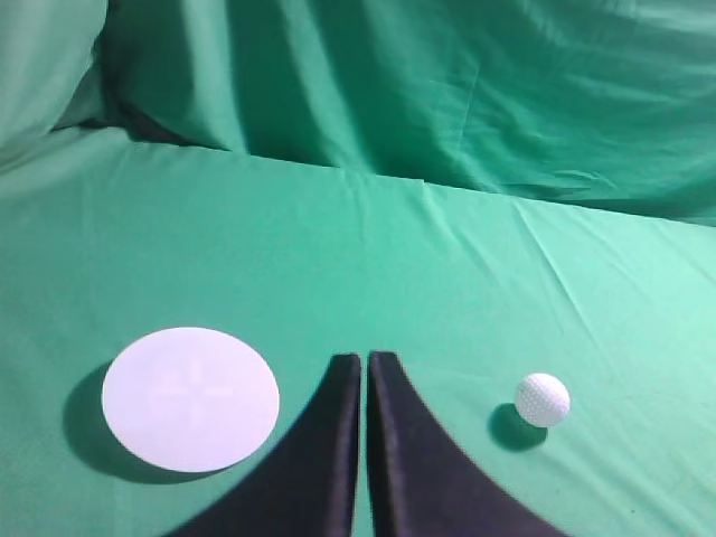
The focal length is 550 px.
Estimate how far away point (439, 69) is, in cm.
72.3
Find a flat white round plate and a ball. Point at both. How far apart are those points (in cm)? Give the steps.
Flat white round plate: at (190, 399), depth ≈ 37.6 cm
Ball: at (544, 399), depth ≈ 40.6 cm
Difference across the image ≈ 25.0 cm
Depth difference = 40.6 - 37.6 = 3.0 cm
Distance = √(difference across the image² + depth difference²) = √(25.0² + 3.0²) = 25.2 cm
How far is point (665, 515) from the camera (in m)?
0.386
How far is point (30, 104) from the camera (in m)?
0.557
